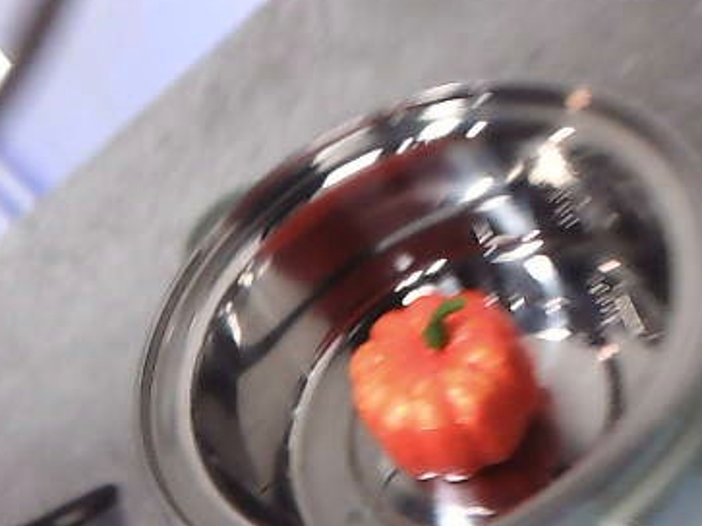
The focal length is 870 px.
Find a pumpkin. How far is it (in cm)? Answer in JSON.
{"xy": [445, 385], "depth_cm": 34.8}
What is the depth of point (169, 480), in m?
0.34
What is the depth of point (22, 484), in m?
0.57
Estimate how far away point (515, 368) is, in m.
0.35
